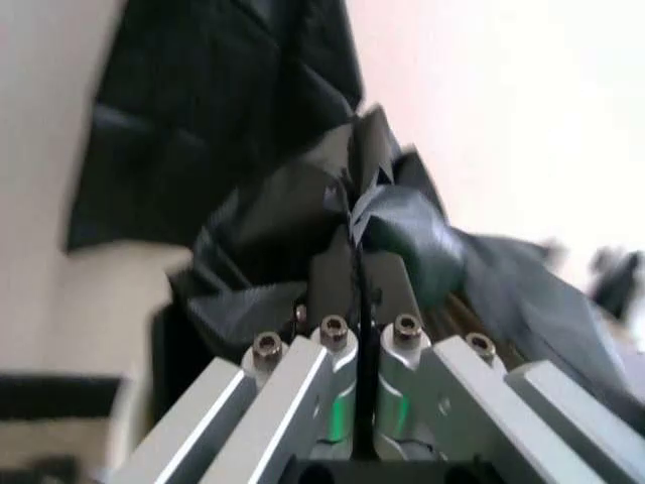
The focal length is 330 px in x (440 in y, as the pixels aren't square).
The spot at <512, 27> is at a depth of 660mm.
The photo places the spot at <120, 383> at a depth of 460mm.
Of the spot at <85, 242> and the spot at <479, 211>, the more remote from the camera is the spot at <479, 211>.
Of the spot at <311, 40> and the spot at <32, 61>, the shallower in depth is the spot at <32, 61>.
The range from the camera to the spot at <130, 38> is 281mm.
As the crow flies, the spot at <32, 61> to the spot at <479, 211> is 868mm.
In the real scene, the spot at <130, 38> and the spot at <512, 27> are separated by 704mm, point to point.
